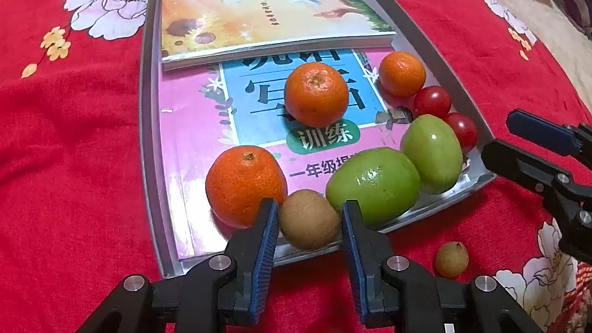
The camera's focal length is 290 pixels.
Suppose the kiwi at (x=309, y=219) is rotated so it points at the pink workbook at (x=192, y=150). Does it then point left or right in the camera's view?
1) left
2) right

1

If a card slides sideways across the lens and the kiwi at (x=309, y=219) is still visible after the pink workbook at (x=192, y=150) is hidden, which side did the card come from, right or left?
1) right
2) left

2

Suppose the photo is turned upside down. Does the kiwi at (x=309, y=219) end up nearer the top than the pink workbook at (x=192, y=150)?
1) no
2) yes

2

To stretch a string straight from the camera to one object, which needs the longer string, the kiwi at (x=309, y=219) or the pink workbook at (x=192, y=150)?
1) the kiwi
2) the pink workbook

2

